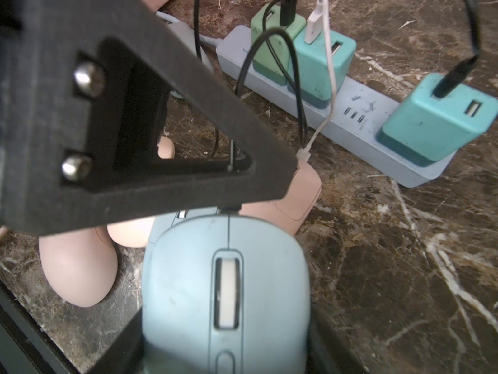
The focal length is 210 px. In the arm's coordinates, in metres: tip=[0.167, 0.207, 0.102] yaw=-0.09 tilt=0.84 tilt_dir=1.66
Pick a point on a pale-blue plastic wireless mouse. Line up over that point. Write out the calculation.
Pale-blue plastic wireless mouse: pixel (224, 290)
Spot straight below the gripper: (226, 304)
Gap right in the picture ≈ 0.005 m
Gap up in the picture ≈ 0.008 m
Picture right, in the arm's axes = (cos(yaw), sin(yaw)) = (cos(-0.09), sin(-0.09)) = (0.996, -0.090)
Picture up, in the arm's axes = (-sin(yaw), cos(yaw)) = (0.090, 0.996)
Move = gap right * picture right + gap up * picture up = 0.005 * (0.996, -0.090) + 0.008 * (0.090, 0.996) = (0.006, 0.008) m
New position = tip + move = (0.167, 0.207) + (0.006, 0.008) = (0.173, 0.215) m
Length of the move = sqrt(0.006^2 + 0.008^2) = 0.010 m
Lined up before the move (within 0.02 m)? 0.010 < 0.02, so yes
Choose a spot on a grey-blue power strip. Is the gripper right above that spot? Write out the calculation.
Grey-blue power strip: pixel (358, 106)
Spot straight below the gripper: (226, 304)
Gap right in the picture ≈ 0.103 m
Gap up in the picture ≈ 0.138 m
Picture right, in the arm's axes = (cos(yaw), sin(yaw)) = (cos(-0.09), sin(-0.09)) = (0.996, -0.090)
Picture up, in the arm's axes = (-sin(yaw), cos(yaw)) = (0.090, 0.996)
Move = gap right * picture right + gap up * picture up = 0.103 * (0.996, -0.090) + 0.138 * (0.090, 0.996) = (0.115, 0.128) m
New position = tip + move = (0.167, 0.207) + (0.115, 0.128) = (0.282, 0.335) m
Length of the move = sqrt(0.115^2 + 0.128^2) = 0.172 m
Lined up (within 0.02 m)? 0.172 >= 0.02, so no
